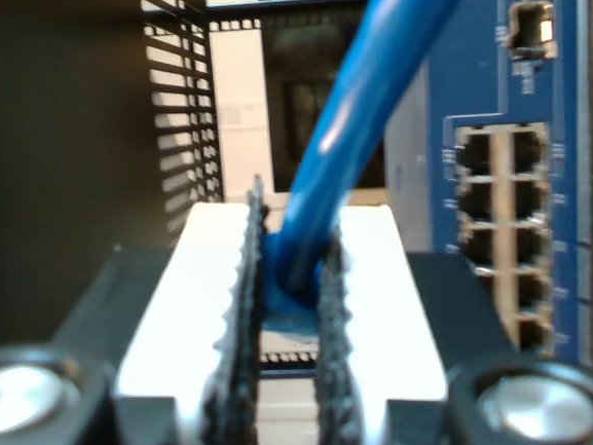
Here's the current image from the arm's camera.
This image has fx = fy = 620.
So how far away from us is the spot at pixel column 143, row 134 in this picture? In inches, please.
15.8 in.
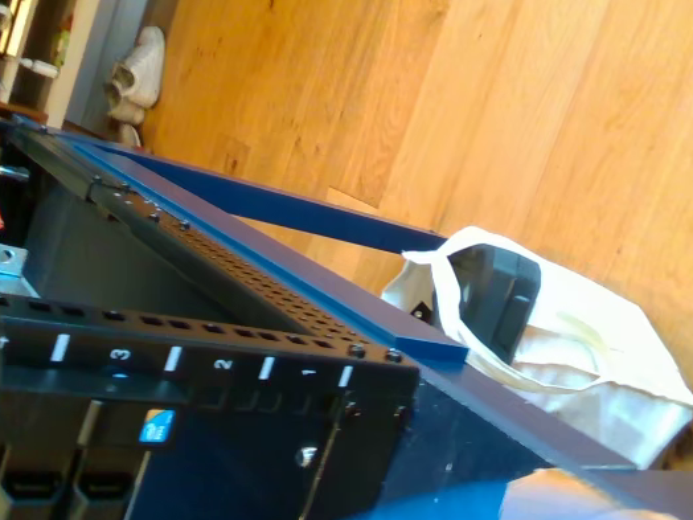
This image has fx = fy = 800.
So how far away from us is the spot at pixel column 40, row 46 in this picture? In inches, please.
89.2 in.
